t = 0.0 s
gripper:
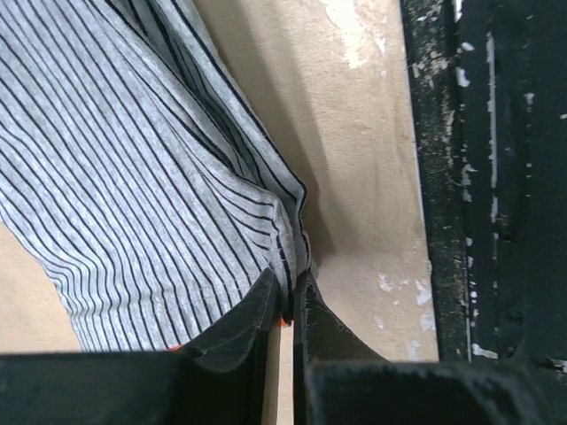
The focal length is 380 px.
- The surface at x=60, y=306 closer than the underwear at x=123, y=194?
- nope
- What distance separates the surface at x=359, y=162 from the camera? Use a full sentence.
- The surface at x=359, y=162 appears at a camera distance of 5.6 inches.
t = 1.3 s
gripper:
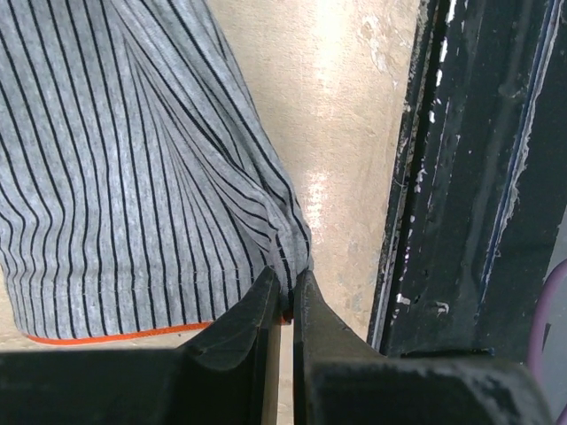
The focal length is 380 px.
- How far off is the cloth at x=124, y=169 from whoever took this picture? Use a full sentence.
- The depth of the cloth at x=124, y=169 is 6.9 inches.
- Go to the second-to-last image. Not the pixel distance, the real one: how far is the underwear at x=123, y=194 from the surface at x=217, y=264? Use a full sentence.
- The estimated distance from the surface at x=217, y=264 to the underwear at x=123, y=194 is 2.1 inches.
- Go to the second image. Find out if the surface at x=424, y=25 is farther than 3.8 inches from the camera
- yep
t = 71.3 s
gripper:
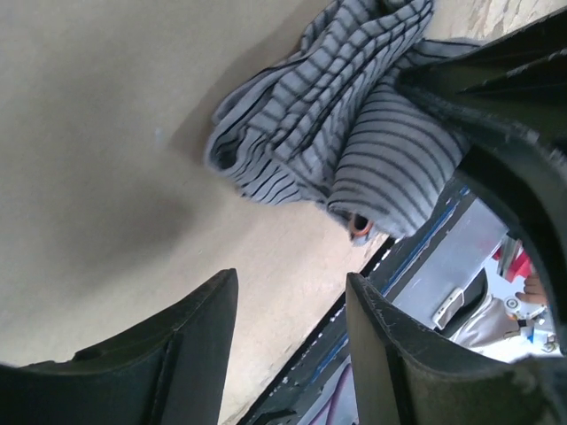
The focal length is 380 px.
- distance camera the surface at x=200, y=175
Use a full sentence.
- Along the camera's viewing axis, the surface at x=200, y=175 is 5.8 inches out.
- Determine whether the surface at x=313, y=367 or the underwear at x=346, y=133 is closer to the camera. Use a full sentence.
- Looking at the surface at x=313, y=367 and the underwear at x=346, y=133, what sits nearer the lens is the underwear at x=346, y=133.
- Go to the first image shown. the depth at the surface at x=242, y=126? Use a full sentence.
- Relative to the camera, the surface at x=242, y=126 sits at a depth of 5.8 inches.
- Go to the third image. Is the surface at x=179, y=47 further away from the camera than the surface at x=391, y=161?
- nope
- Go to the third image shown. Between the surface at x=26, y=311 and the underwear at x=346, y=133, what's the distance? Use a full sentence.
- The 3D distance between the surface at x=26, y=311 and the underwear at x=346, y=133 comes to 5.1 inches.
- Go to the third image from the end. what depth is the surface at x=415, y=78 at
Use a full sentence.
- The camera sees the surface at x=415, y=78 at a depth of 4.9 inches.
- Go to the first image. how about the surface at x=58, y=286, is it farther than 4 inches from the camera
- yep
